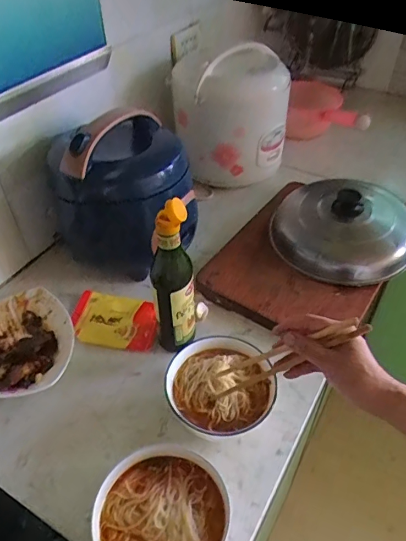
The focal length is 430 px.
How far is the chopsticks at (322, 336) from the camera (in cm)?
50.4
